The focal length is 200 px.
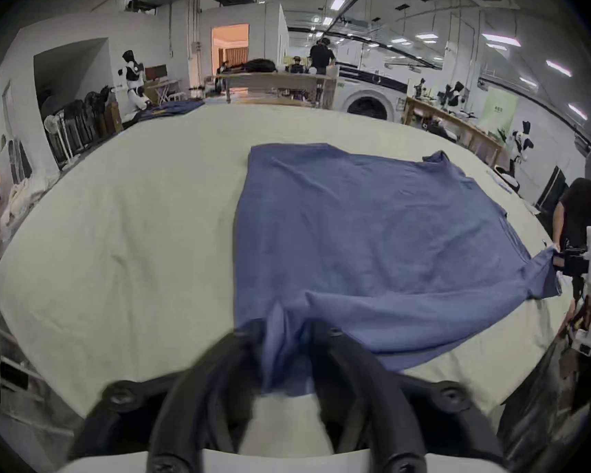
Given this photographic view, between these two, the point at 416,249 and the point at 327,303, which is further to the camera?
the point at 416,249

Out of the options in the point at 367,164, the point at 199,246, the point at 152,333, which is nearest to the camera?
the point at 152,333

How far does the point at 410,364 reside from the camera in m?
0.123

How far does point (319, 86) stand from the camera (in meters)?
1.279

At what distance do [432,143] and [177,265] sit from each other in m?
1.050

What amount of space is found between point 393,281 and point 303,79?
157.7 centimetres

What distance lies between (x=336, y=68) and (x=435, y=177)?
1294mm

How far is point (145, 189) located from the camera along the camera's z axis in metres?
0.256

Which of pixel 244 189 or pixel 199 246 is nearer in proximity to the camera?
pixel 199 246

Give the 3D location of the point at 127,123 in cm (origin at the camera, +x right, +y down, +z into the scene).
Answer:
(-276.0, -189.8, 207.0)

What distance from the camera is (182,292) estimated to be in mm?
158

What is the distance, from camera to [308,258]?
0.207 m

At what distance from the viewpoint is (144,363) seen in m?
0.108

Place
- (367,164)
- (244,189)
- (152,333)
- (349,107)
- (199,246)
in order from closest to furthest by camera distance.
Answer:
(152,333) < (199,246) < (244,189) < (367,164) < (349,107)

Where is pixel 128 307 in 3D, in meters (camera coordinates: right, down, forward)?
(-0.161, 0.070, 0.135)

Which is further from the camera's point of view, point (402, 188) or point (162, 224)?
point (402, 188)

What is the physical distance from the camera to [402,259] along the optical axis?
221 millimetres

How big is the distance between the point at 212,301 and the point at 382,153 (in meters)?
0.494

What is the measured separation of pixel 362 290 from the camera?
0.158 m

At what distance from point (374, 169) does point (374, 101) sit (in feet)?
4.419

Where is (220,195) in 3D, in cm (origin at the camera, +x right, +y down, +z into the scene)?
(-10.4, -5.8, 25.7)

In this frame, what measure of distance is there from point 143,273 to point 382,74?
171.8cm

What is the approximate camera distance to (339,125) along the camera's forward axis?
60.4 centimetres
